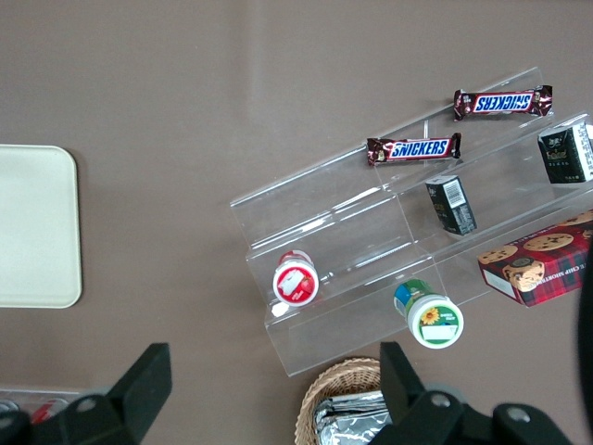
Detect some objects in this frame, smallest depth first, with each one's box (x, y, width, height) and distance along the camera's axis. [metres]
1. red and white container: [272, 250, 47, 57], 0.396 m
2. small black box: [425, 175, 52, 60], 0.452 m
3. Snickers chocolate bar: [367, 133, 94, 33], 0.535 m
4. clear plastic tiered shelf: [231, 104, 362, 271], 0.589 m
5. round wicker basket: [295, 358, 85, 87], 0.611 m

